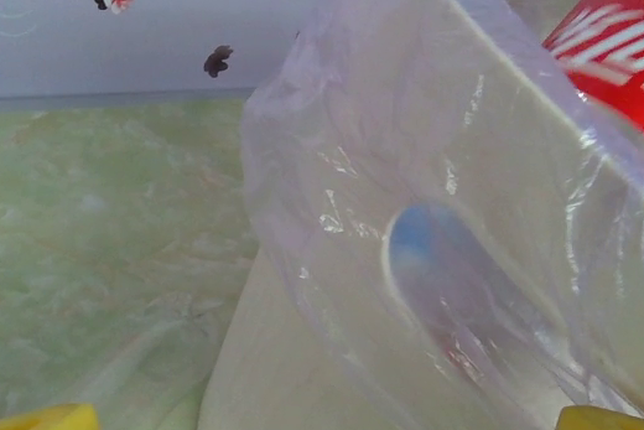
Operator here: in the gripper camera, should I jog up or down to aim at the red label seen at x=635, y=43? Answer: up
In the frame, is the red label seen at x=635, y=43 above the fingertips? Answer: yes
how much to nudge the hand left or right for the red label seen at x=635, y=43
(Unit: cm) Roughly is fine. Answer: right by 7
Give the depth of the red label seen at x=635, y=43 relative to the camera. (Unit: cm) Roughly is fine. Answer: 11
